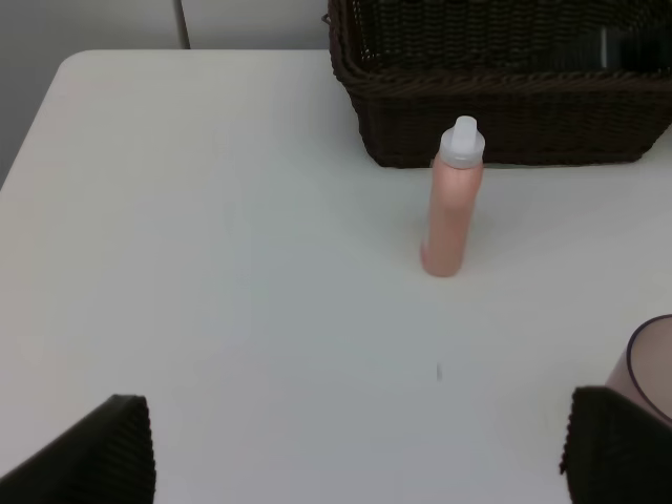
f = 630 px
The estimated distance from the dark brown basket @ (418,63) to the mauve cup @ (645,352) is 39.0 centimetres.
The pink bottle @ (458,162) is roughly 2.9 centimetres across.
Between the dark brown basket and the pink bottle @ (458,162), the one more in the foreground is the pink bottle.
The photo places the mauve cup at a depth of 32.2 centimetres.
